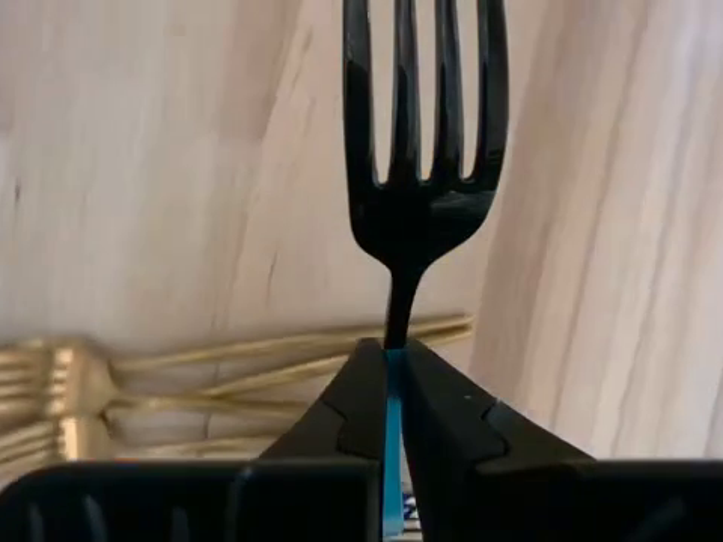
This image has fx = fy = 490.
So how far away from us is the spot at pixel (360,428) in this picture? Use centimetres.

6.5 cm

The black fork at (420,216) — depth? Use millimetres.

100 mm

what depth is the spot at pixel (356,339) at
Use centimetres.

21.7 cm

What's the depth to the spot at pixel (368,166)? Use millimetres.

98 mm

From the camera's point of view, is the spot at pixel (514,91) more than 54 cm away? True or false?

False

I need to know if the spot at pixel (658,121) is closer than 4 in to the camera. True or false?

False

